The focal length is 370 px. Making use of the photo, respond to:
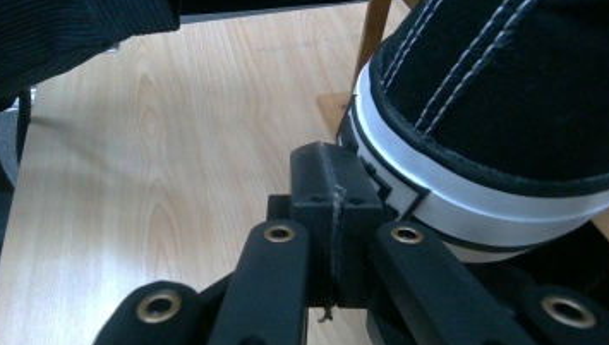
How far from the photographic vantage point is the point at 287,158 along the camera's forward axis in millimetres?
369

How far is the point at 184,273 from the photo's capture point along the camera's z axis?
29.3 cm

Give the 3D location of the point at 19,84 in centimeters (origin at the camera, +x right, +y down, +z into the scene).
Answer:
(-19.2, -5.9, 23.7)

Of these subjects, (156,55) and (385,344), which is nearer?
(385,344)

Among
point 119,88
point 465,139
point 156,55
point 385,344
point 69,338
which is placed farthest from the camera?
point 156,55

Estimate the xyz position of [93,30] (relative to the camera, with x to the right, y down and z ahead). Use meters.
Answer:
(-0.124, -0.084, 0.209)

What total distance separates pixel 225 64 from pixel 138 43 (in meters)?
0.122

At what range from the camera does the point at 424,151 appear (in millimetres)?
99

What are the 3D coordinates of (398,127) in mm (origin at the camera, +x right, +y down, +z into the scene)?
(23, -11, 93)

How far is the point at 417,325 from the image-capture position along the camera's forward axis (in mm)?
59

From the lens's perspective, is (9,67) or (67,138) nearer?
(9,67)

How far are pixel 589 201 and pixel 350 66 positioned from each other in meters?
0.379

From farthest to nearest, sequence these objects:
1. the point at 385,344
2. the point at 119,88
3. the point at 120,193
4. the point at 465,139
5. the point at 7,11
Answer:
1. the point at 119,88
2. the point at 120,193
3. the point at 7,11
4. the point at 465,139
5. the point at 385,344

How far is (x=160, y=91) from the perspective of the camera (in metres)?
0.411

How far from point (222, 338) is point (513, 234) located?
0.098m

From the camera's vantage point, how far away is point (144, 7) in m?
0.199

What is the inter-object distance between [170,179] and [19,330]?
0.158 meters

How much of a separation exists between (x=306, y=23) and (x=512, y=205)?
0.458 metres

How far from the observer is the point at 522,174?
105 mm

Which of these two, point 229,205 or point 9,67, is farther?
point 229,205

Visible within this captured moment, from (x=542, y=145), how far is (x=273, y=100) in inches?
13.28

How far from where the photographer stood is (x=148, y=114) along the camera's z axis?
1.280 ft

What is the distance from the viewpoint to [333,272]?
0.279 feet
